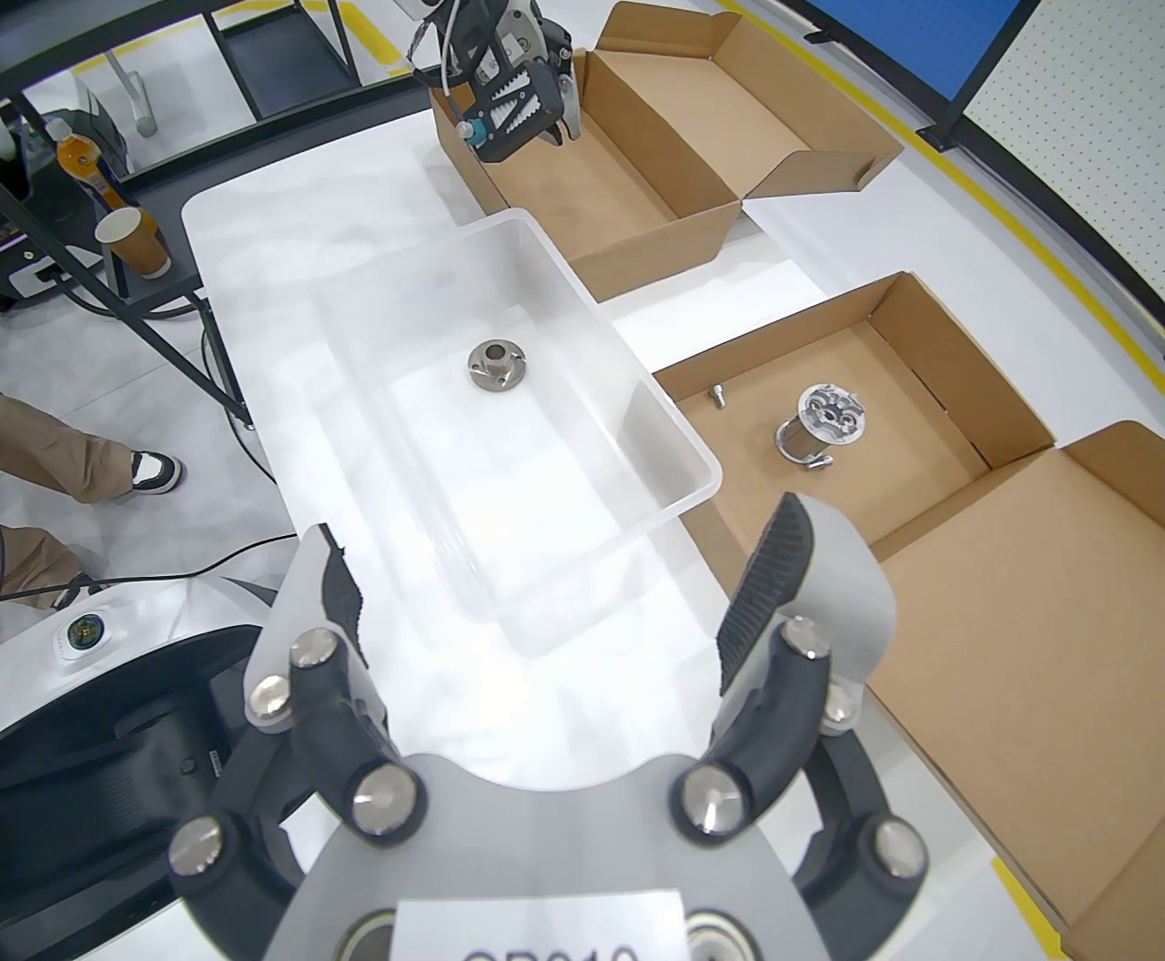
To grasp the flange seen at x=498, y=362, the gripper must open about 0.054 m.
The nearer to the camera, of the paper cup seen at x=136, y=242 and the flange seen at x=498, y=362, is the flange.
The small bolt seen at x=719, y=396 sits 0.420 m from the camera.
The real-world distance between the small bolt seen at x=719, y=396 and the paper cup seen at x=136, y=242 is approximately 0.886 m.
